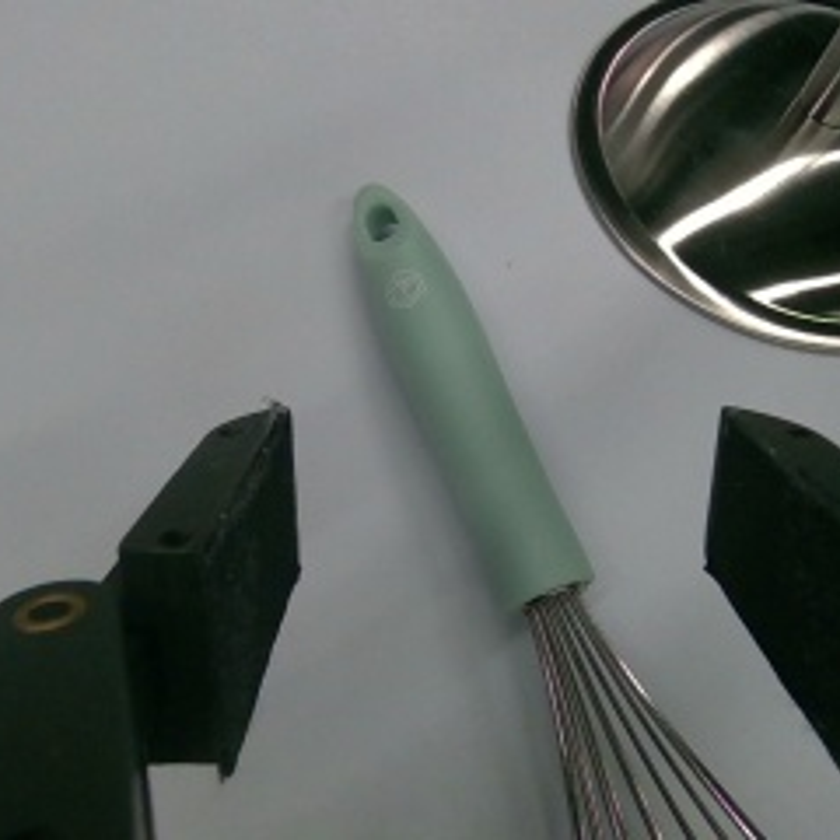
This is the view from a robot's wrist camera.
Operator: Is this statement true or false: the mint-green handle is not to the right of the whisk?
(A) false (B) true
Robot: B
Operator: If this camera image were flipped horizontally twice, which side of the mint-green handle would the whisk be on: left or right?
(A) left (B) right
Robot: B
